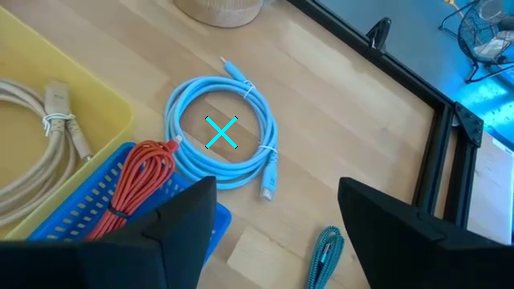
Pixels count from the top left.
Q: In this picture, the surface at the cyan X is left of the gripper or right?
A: left
